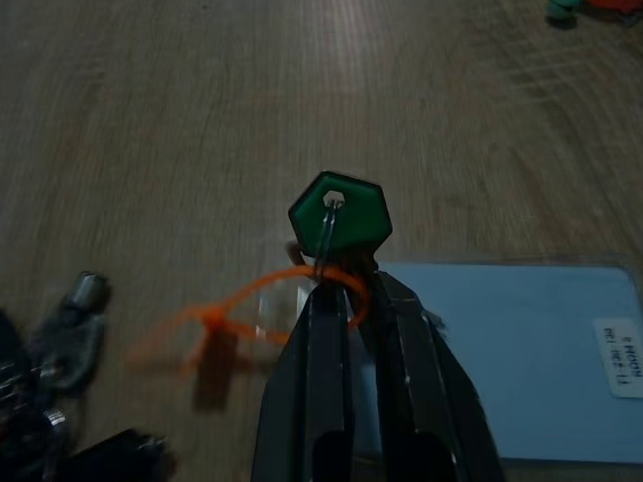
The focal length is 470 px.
The camera depth at the green key near <340, 215> is 4.2 inches.
The distance from the camera to the point at <390, 315> is 3.4 inches.
The range from the camera to the point at <435, 400> is 2.8 inches.
